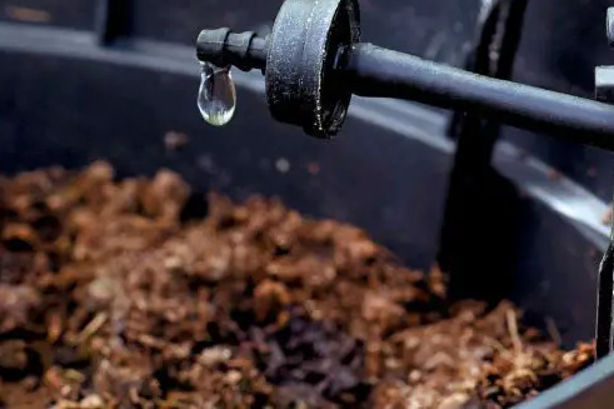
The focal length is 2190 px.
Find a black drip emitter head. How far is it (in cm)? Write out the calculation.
Pixel: (295, 58)
Endpoints: (194, 43), (339, 65)
Size in pixels = √((339 - 194)² + (65 - 43)²) = 147 px
Actual size ≈ 2.6 cm
Depth = focal length · actual size / size in pixels = 2190 · 2.6 / 147 = 38.7 cm
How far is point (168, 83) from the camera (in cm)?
49.4
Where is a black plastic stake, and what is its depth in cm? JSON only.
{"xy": [497, 51], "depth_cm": 44.6}
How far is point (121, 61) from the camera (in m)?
0.495
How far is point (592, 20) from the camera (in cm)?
44.8
